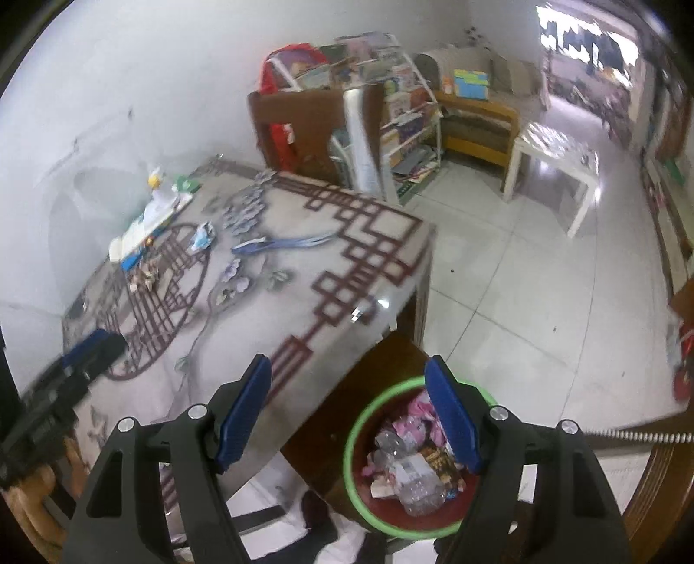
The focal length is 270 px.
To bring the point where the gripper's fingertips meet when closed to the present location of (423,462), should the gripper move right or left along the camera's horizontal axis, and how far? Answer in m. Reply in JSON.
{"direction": "right", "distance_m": 0.108}

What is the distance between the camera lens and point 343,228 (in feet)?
1.469

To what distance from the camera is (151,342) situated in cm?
40.4

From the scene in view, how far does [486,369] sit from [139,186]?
150.5 cm

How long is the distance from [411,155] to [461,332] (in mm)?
1121

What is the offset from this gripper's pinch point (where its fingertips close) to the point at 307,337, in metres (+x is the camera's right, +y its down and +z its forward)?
(-0.053, 0.022, 0.221)

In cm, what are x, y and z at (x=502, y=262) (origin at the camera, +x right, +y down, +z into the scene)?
(79.4, -15.5, 120.1)

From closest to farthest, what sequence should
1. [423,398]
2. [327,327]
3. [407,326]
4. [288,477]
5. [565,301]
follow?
1. [327,327]
2. [423,398]
3. [407,326]
4. [288,477]
5. [565,301]

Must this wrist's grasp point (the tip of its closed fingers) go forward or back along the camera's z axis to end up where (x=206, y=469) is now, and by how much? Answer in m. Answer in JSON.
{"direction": "back", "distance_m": 0.077}

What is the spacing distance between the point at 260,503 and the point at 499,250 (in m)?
1.654

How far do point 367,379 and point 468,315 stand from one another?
0.696 m

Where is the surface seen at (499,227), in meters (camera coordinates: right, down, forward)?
(0.871, -0.378, 1.324)

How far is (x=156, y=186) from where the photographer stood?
1.840 feet

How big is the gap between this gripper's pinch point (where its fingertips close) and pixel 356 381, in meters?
0.513

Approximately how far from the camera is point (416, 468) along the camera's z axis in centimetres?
30.1

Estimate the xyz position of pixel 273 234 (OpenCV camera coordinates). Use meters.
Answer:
(-0.139, -0.110, 0.481)

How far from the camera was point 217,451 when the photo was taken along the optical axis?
6.4 centimetres

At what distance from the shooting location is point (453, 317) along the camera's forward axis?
3.626ft

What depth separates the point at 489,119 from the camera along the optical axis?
130.2 centimetres

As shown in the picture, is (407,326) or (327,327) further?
(407,326)

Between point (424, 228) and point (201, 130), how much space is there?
0.916m

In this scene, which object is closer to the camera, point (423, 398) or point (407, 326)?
point (423, 398)

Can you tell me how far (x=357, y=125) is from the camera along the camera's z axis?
15.84 inches

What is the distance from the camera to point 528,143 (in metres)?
1.052

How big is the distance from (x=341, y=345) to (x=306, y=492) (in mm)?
837

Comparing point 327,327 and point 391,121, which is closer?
point 327,327

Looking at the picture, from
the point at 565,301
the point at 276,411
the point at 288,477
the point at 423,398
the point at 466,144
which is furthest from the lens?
the point at 466,144
